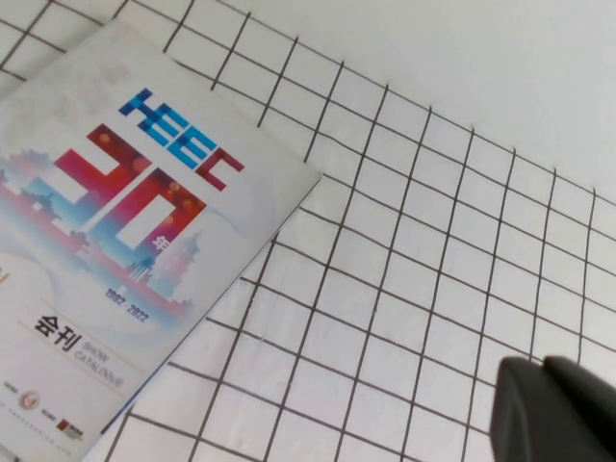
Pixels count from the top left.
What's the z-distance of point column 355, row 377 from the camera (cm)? About 44.1 cm.
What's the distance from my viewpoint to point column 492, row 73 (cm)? About 51.5 cm.
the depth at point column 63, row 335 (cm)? About 37.6 cm.
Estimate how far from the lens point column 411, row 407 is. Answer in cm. About 44.8 cm.
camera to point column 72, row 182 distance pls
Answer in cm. About 41.7 cm.
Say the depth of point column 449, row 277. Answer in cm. About 50.5 cm.
